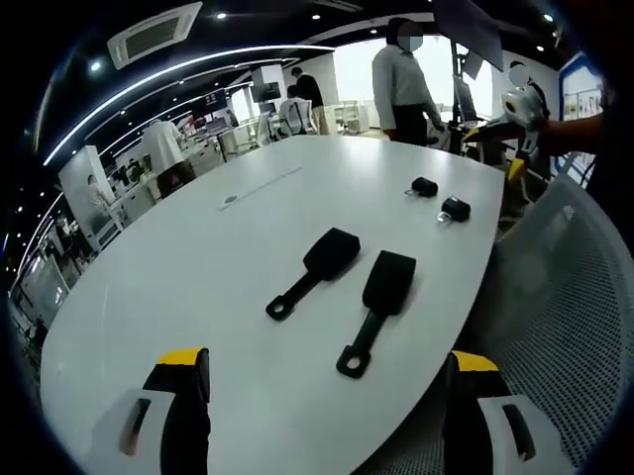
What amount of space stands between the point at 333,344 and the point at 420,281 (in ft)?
0.460

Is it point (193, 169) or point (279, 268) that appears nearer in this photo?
point (279, 268)

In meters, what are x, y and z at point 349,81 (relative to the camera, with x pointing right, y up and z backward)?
(0.479, 3.749, -3.476)

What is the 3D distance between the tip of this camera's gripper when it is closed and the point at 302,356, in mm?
115

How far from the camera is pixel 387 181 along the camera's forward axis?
0.484 metres

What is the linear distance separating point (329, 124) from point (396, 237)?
3.926m

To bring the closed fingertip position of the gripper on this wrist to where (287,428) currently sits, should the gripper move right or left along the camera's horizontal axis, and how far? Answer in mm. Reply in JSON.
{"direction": "left", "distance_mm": 42}

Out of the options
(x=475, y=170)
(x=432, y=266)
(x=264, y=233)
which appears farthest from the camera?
(x=475, y=170)

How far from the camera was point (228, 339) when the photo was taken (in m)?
0.234

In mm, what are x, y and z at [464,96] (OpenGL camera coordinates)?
(649, 741, -629)

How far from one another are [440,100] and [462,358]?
4.446 metres

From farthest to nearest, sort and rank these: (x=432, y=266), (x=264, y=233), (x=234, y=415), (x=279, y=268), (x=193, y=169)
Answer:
1. (x=193, y=169)
2. (x=264, y=233)
3. (x=279, y=268)
4. (x=432, y=266)
5. (x=234, y=415)

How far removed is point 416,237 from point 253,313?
0.274 meters

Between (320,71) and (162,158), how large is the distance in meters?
3.930

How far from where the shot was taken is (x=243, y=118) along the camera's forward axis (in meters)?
3.760

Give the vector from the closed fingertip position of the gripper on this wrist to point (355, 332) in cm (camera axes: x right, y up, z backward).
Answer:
(2.8, -3.2, -10.8)

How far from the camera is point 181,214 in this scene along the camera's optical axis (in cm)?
56.7

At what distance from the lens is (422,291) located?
24.9 cm

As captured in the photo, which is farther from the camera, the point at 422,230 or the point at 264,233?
the point at 264,233

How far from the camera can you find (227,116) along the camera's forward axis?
2.867m

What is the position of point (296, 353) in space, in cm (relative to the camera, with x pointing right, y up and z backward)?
(-3.4, -11.3, -21.4)

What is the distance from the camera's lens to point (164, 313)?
0.902 feet

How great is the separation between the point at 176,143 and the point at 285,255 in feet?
9.695

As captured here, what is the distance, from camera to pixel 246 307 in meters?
0.270

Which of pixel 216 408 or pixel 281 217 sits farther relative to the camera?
pixel 281 217

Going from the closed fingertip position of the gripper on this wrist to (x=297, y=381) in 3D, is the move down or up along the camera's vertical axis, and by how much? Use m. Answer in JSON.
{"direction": "down", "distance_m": 0.077}

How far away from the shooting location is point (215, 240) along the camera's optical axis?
40.6 centimetres
